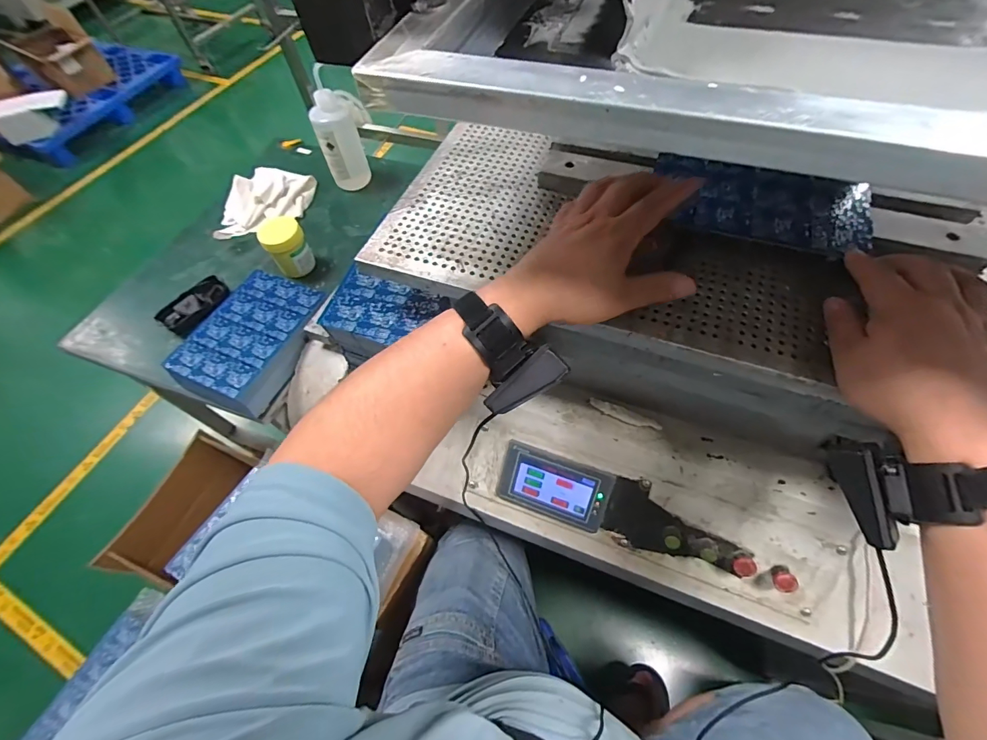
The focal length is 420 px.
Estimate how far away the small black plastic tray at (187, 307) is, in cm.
68.0
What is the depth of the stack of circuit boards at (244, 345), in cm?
62.0
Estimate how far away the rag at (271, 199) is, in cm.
81.5
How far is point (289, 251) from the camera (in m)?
0.666
